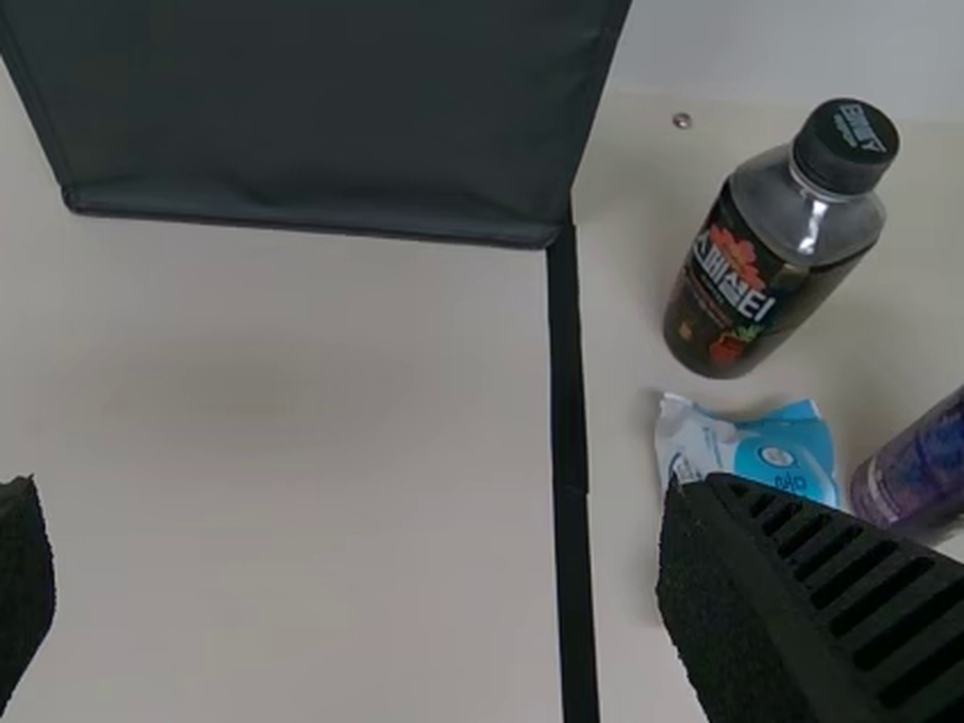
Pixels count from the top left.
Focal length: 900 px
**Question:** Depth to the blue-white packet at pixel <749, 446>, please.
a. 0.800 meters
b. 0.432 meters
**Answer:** b.

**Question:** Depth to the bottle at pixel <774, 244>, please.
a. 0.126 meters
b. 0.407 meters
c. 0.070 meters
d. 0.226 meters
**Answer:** b.

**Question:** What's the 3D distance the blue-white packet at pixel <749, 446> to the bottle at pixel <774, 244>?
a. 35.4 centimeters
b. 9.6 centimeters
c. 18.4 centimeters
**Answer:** b.

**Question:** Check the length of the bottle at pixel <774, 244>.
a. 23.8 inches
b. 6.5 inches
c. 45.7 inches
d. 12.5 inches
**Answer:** b.

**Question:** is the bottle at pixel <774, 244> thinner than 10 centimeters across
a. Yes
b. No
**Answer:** a.

